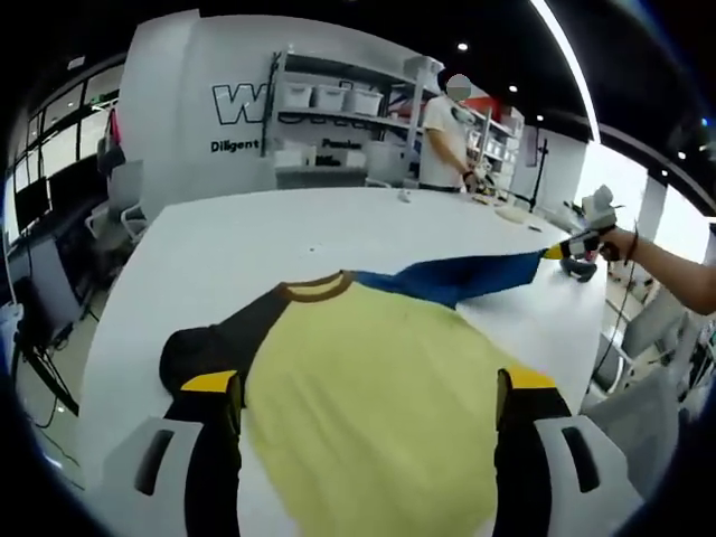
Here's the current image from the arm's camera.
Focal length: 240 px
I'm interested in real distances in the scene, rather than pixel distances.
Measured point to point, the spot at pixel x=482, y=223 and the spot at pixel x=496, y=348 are 77 centimetres apart.
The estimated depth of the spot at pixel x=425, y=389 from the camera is 25 centimetres.
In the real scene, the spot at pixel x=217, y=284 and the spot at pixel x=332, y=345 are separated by 24 centimetres, point to point.
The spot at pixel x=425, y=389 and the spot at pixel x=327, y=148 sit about 284 centimetres from each other.
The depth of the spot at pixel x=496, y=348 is 32 centimetres.
